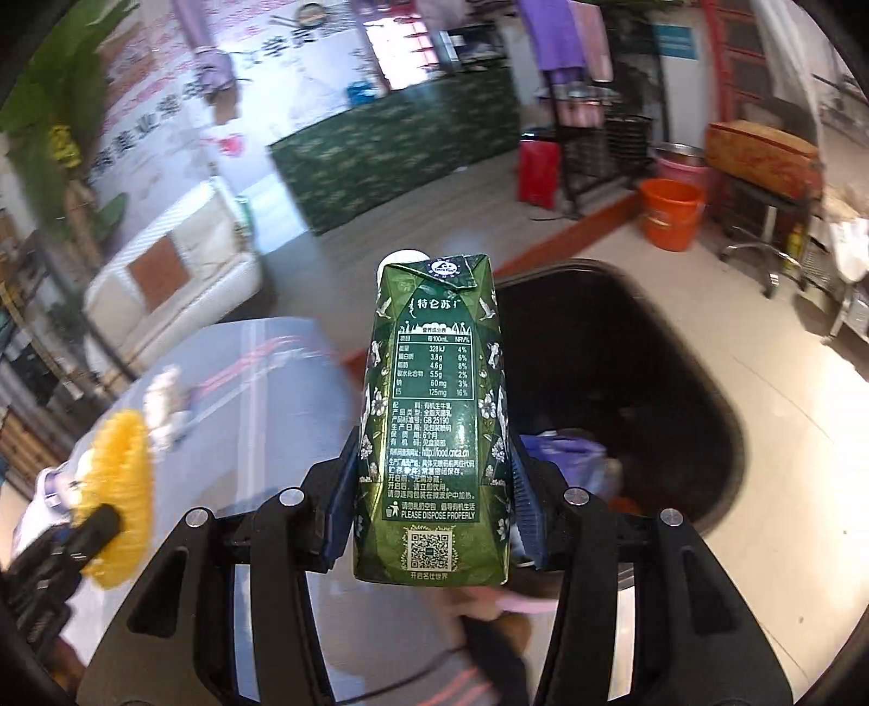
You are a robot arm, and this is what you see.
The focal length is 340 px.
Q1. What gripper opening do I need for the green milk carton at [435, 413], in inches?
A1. Around 1.7 in.

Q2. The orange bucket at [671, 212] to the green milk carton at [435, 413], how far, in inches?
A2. Around 59.3 in.

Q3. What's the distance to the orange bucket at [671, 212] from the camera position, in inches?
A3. Around 41.9 in.

